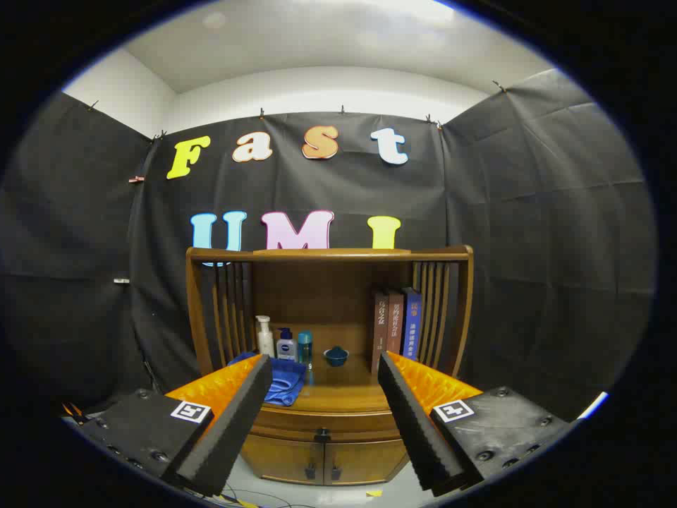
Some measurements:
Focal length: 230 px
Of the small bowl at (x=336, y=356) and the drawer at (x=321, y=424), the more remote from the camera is the small bowl.
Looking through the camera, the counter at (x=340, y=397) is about 17.2 inches away.
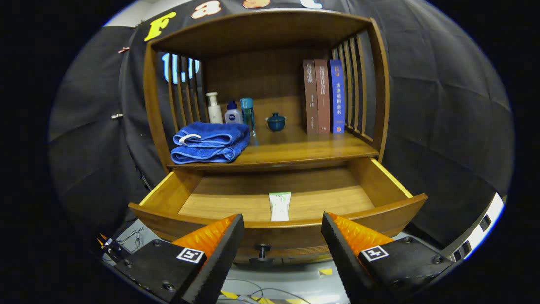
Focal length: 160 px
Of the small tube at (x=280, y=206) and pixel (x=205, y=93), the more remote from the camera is pixel (x=205, y=93).
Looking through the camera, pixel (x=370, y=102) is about 29.2 inches away.
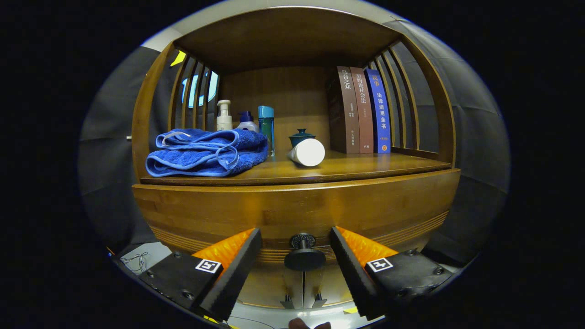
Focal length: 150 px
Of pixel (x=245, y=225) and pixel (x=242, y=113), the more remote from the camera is pixel (x=242, y=113).
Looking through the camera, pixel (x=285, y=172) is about 6.5 inches away.
